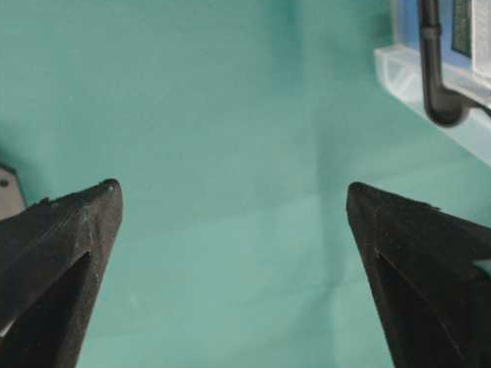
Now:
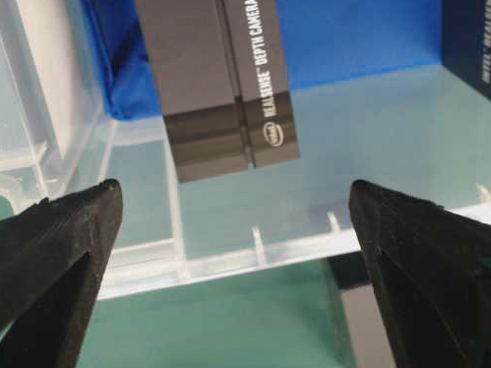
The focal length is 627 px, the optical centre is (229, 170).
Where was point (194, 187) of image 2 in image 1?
out of view
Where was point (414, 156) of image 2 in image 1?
out of view
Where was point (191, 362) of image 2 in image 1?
hidden
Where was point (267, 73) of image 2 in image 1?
out of view
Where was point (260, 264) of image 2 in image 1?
out of view
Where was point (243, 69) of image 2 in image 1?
out of view
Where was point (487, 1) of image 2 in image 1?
out of view
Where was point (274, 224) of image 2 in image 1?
out of view
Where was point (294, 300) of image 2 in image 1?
out of view
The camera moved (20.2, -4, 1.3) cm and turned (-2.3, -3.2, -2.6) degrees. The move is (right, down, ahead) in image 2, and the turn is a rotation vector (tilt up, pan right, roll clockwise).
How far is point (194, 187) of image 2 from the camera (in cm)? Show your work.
In image 1: out of view, so can't triangulate
Depth by eye ≈ 28.3 cm
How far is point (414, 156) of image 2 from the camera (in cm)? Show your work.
In image 1: out of view, so can't triangulate
Depth by eye ≈ 27.9 cm
